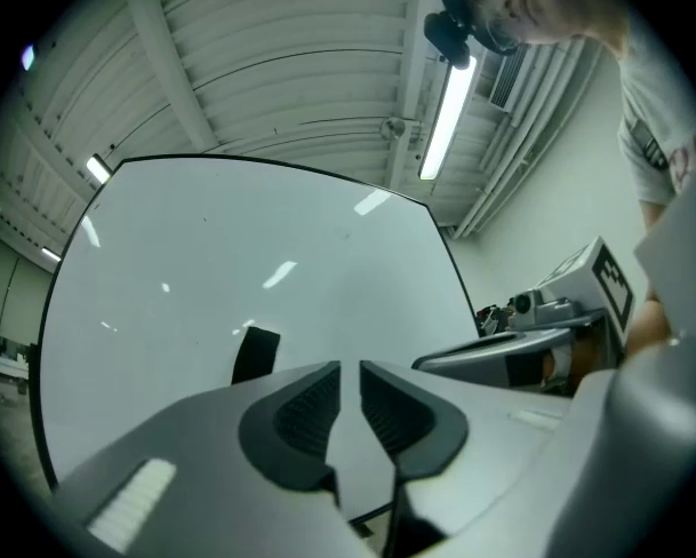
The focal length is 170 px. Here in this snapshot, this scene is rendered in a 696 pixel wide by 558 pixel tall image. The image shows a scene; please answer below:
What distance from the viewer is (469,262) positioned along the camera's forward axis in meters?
2.143

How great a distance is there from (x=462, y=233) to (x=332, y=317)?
265.3 cm

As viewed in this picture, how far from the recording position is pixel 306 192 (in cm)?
41.1

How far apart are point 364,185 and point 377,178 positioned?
1380mm

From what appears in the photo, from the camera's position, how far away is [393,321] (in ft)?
1.159

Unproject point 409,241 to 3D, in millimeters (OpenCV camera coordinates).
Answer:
(185, -112, 493)

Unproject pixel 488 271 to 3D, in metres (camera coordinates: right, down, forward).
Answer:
(2.030, -0.111, 2.075)

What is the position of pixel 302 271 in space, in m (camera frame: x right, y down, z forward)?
(-0.086, -0.014, 0.319)

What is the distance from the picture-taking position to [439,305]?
0.431 meters

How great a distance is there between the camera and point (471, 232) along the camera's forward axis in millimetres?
2335

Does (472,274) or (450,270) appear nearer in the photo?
(450,270)

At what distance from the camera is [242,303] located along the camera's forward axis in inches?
9.99

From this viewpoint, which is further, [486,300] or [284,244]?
[486,300]

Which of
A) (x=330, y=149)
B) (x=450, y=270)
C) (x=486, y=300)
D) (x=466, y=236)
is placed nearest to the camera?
(x=450, y=270)

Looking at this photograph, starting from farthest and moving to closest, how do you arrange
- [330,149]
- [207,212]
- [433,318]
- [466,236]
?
1. [466,236]
2. [330,149]
3. [433,318]
4. [207,212]

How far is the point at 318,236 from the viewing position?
36.9 centimetres

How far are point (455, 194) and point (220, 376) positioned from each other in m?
2.644

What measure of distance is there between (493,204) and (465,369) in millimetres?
2767

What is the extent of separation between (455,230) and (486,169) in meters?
0.978

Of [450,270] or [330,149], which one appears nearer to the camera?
[450,270]

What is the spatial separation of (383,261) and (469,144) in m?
1.942

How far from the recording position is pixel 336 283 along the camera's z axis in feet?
1.110

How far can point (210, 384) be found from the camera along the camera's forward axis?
185 mm
